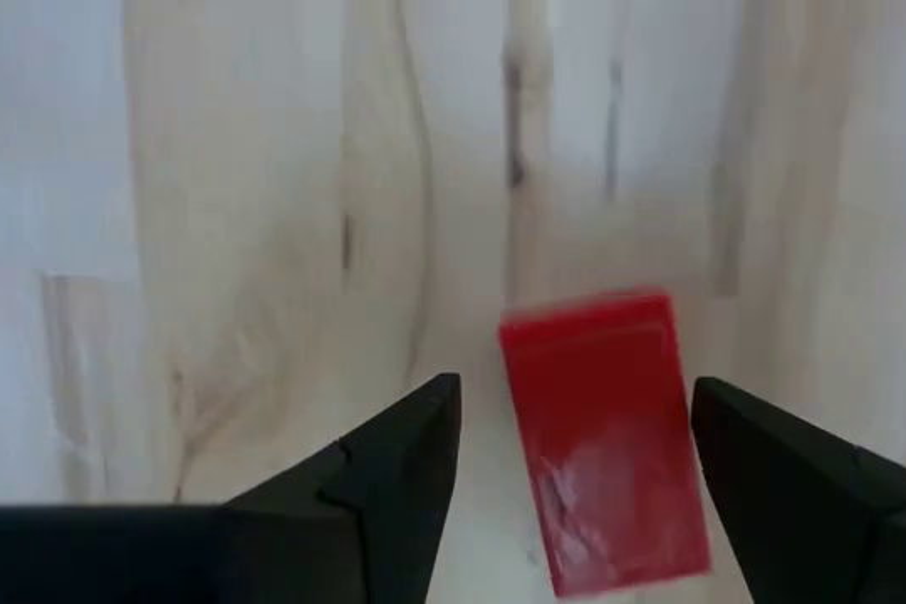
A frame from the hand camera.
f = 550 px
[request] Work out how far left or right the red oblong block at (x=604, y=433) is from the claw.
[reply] Right 0.2 inches
